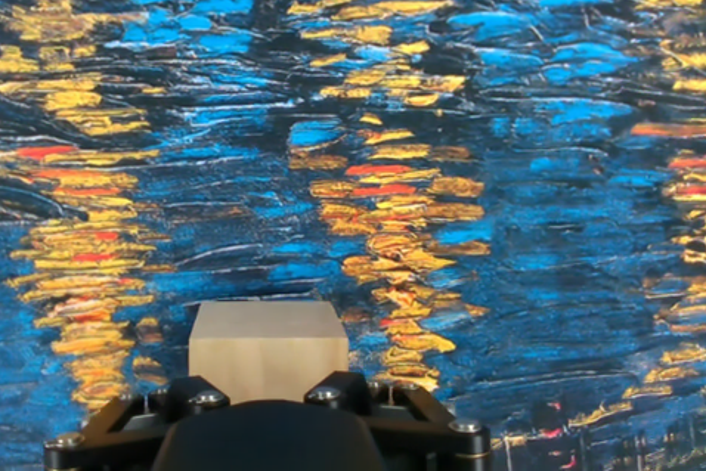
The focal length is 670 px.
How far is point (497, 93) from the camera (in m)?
0.287
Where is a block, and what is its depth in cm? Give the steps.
Location: (268, 344)
Edge pixels: (189, 352), (347, 352)
Apparent span = 347 - 189 = 158 px
Real span ≈ 5.0 cm
Distance from the camera = focal length · real span / apparent span = 670 · 5.0 / 158 = 21.2 cm
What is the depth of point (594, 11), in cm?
28.2
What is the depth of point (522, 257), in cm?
29.5
